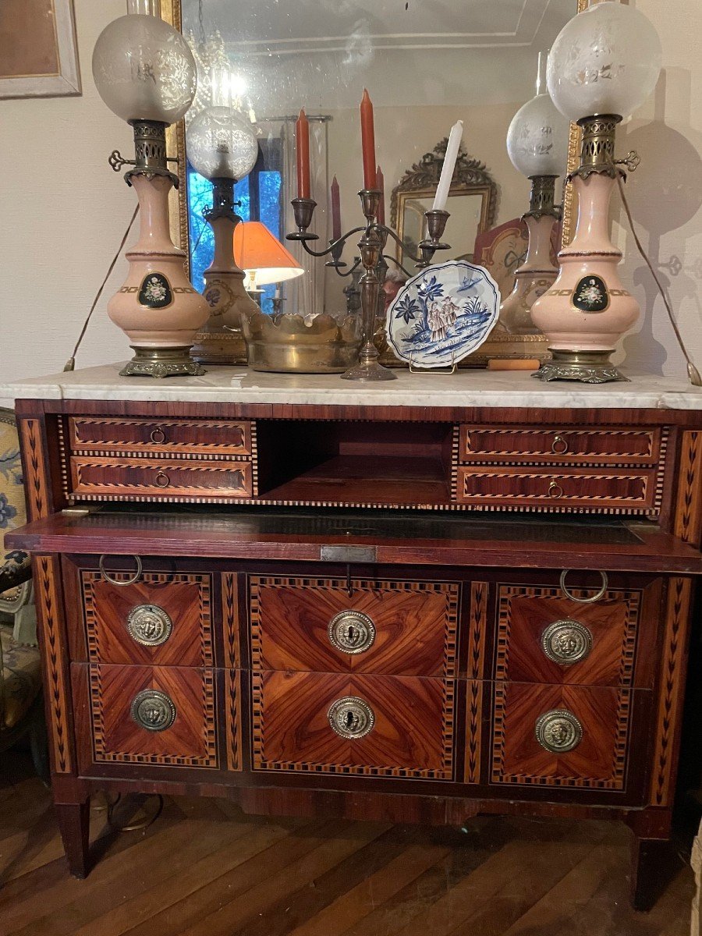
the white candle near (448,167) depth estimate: 1.58 m
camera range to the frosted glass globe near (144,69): 1.56 m
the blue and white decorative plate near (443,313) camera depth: 1.64 m
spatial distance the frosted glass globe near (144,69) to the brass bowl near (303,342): 0.56 m
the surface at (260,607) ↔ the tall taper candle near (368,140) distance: 0.82 m
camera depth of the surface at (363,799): 1.54 m
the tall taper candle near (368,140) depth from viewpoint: 1.47 m
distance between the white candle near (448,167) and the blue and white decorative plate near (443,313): 0.27 m
